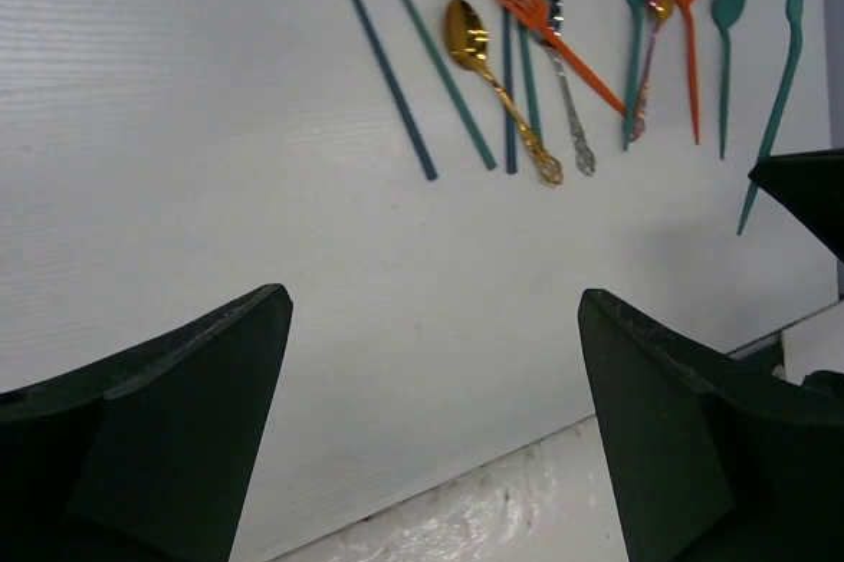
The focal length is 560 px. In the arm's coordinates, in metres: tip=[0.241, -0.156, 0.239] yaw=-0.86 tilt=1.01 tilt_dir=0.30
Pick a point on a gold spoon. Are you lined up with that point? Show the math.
Gold spoon: at (465, 32)
Where the gripper would land, going straight down: (245, 263)
Offset right in the image: about 0.138 m
Offset up in the image: about 0.159 m
Image right, in the arm's axes = (cos(yaw), sin(yaw)) = (cos(-0.86), sin(-0.86)) = (0.652, -0.758)
Image up, in the arm's axes = (-sin(yaw), cos(yaw)) = (0.758, 0.652)
Move = offset right * image right + offset up * image up = 0.138 * (0.652, -0.758) + 0.159 * (0.758, 0.652) = (0.210, -0.001) m
Target = tip + move = (0.241, -0.156) + (0.210, -0.001) = (0.451, -0.157) m
Length of the move = sqrt(0.210^2 + (-0.001)^2) = 0.210 m
Lined up (within 0.02 m)? 0.210 >= 0.02, so no
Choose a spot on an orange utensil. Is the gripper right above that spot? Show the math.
Orange utensil: at (522, 2)
Where the gripper would land, going straight down: (245, 263)
Offset right in the image: about 0.193 m
Offset up in the image: about 0.195 m
Image right, in the arm's axes = (cos(yaw), sin(yaw)) = (cos(-0.86), sin(-0.86)) = (0.652, -0.758)
Image up, in the arm's axes = (-sin(yaw), cos(yaw)) = (0.758, 0.652)
Move = offset right * image right + offset up * image up = 0.193 * (0.652, -0.758) + 0.195 * (0.758, 0.652) = (0.274, -0.019) m
Target = tip + move = (0.241, -0.156) + (0.274, -0.019) = (0.515, -0.175) m
Length of the move = sqrt(0.274^2 + (-0.019)^2) = 0.275 m
Lined up (within 0.02 m)? 0.275 >= 0.02, so no
